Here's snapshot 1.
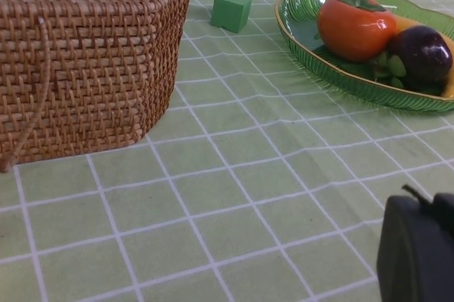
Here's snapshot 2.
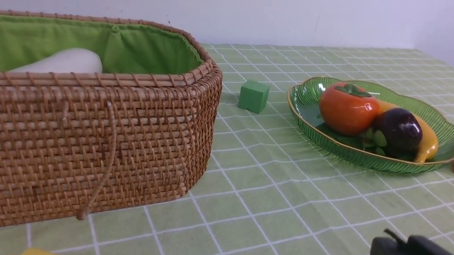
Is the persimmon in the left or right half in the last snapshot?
right
